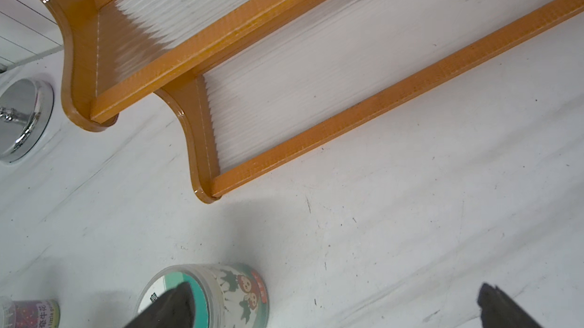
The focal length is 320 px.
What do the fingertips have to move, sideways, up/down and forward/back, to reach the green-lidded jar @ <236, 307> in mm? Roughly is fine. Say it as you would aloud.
eighty-five millimetres left, one hundred sixty-five millimetres down and one hundred sixteen millimetres forward
